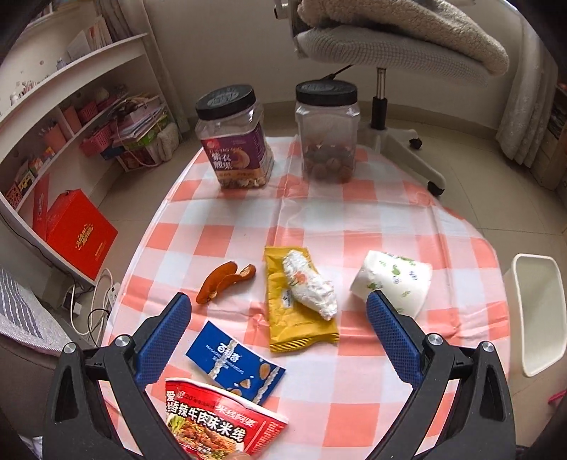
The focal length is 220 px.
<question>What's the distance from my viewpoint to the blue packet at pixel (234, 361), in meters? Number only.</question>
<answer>0.206</answer>
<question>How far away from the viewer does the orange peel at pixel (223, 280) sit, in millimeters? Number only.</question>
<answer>269</answer>
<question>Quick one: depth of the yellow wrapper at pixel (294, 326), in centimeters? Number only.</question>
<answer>23.0</answer>
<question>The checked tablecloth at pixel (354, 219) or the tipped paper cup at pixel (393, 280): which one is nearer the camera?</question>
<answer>tipped paper cup</answer>
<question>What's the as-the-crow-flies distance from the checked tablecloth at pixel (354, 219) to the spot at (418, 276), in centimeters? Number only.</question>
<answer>13.9</answer>
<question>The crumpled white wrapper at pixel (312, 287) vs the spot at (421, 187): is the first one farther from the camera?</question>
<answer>No.</answer>
